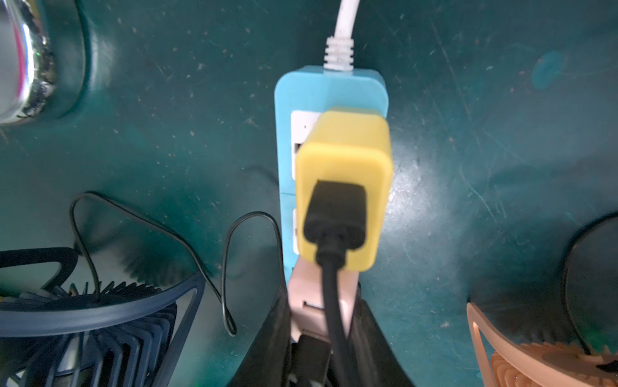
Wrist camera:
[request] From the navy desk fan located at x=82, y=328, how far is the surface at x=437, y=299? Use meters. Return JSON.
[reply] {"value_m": 0.243}
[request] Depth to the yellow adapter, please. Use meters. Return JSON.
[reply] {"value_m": 0.063}
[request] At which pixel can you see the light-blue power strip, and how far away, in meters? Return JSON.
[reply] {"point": [334, 88], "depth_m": 0.088}
